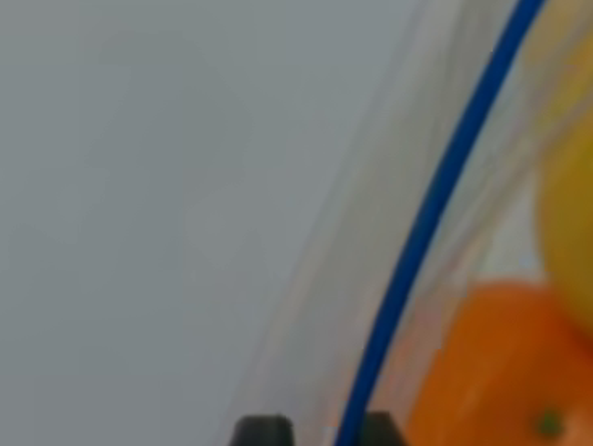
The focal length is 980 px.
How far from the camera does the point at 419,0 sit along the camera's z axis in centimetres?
37.1

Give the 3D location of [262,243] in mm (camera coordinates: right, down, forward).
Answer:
(-12, 7, 358)

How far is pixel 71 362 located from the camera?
0.343 m

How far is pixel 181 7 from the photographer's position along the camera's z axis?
14.33 inches

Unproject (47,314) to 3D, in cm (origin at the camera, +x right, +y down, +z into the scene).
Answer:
(-8.8, 3.2, 34.6)

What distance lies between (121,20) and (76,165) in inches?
2.21

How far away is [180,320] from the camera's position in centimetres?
35.1

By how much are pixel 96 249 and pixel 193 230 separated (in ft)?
0.116

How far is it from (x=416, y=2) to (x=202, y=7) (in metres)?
0.080

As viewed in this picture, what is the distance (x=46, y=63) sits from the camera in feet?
1.173

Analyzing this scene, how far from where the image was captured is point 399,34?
369 mm

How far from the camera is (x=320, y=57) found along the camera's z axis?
1.204 ft

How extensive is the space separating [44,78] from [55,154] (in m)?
0.028

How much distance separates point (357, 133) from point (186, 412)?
0.119 m

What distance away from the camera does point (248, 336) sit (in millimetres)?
352

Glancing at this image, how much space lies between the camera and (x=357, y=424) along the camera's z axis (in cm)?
11.7

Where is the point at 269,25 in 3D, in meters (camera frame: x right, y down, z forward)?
(-0.010, -0.073, 0.367)
